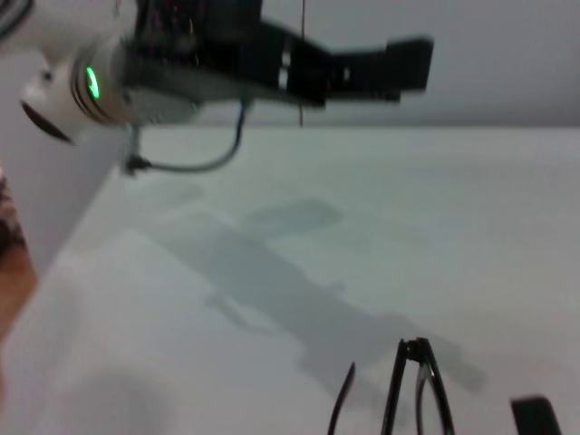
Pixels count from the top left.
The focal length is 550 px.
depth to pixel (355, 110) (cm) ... 69
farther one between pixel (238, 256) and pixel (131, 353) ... pixel (238, 256)
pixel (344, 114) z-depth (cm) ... 69
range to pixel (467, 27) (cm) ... 64
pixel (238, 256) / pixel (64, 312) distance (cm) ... 14
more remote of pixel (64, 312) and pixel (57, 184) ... pixel (57, 184)
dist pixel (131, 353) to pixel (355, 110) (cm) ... 44
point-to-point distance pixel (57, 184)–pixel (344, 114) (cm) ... 38
